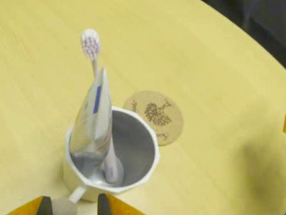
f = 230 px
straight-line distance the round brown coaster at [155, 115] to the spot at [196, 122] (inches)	2.3
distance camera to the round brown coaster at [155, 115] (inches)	11.0
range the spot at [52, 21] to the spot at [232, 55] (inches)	13.7
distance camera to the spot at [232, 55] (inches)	16.4
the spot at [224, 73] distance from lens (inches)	14.7
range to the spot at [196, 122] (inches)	11.5
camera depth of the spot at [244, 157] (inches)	11.2
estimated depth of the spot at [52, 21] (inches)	13.2
